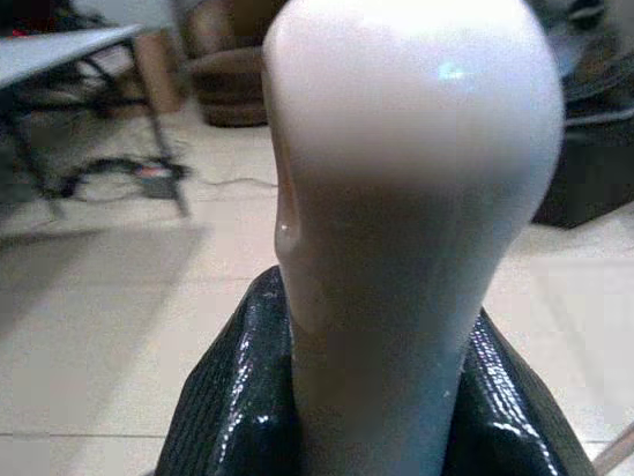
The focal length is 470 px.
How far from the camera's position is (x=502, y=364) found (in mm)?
63

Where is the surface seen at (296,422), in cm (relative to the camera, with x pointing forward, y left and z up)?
(5.9, 0.3, -2.3)

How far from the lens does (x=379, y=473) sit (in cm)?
5.9

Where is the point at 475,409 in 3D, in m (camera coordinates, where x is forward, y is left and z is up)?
(0.059, -0.020, -0.021)

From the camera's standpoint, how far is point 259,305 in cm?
6.8

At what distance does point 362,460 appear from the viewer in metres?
0.058

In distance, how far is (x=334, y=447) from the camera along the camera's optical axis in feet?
0.192

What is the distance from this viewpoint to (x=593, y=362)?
3.045ft

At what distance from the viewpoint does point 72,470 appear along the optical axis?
0.867 meters

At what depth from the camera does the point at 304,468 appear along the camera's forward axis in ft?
0.207

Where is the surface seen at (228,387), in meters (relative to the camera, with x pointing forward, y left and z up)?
(0.059, 0.011, -0.019)

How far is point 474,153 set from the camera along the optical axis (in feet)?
0.168
